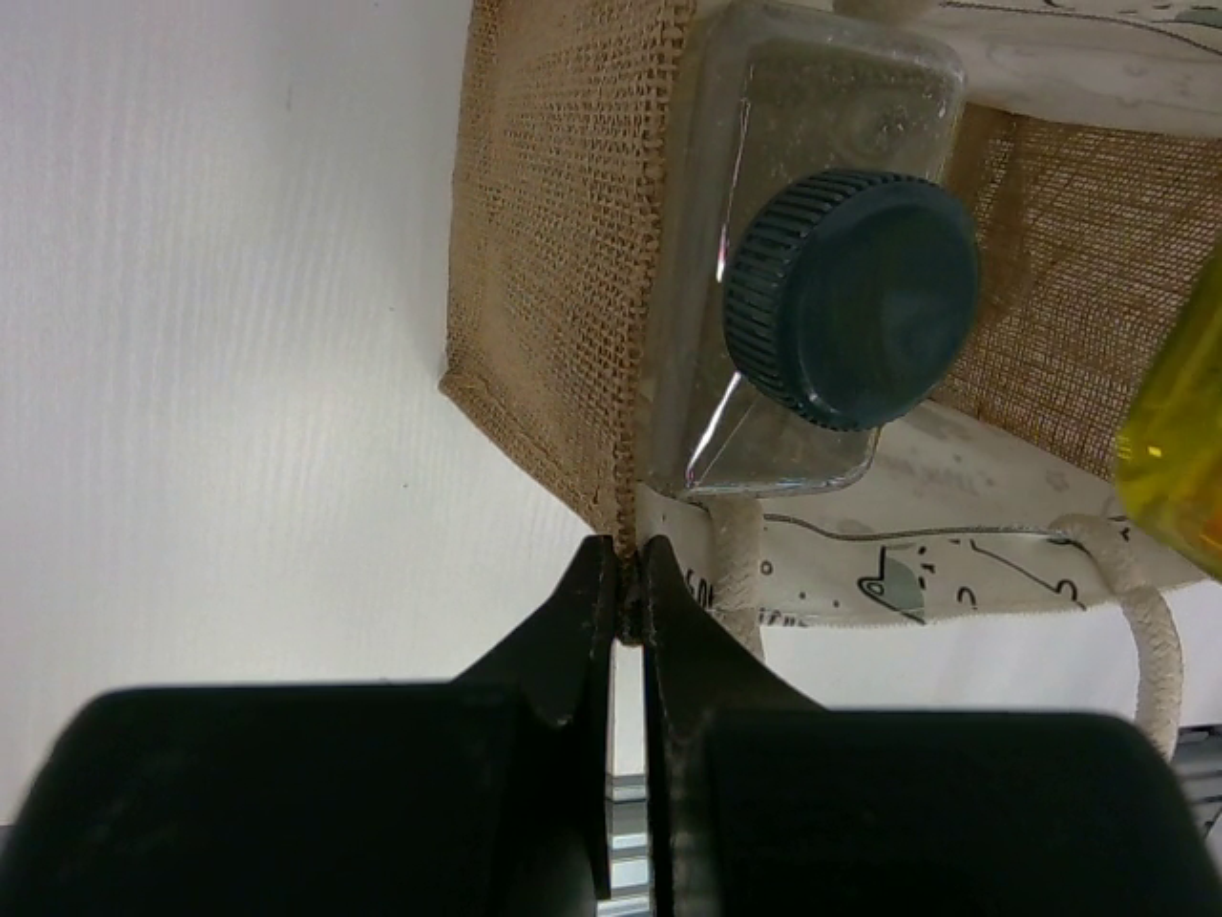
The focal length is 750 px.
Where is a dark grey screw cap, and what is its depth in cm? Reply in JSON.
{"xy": [842, 287], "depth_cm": 9.6}
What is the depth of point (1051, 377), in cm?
25.3
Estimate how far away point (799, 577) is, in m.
0.171
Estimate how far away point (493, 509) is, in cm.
29.2
